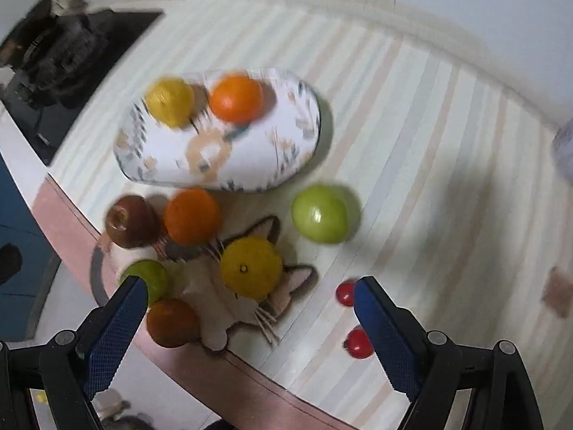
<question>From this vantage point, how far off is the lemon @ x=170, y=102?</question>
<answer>about 31.2 centimetres</answer>
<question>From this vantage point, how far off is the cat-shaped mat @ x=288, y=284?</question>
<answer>about 27.7 centimetres</answer>
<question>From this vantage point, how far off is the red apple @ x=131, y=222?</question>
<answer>about 29.1 centimetres</answer>
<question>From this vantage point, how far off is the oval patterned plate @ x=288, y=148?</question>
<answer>about 30.8 centimetres</answer>
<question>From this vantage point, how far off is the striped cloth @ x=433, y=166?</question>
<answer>about 26.5 centimetres</answer>
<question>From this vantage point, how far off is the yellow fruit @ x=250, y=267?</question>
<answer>about 24.0 centimetres</answer>
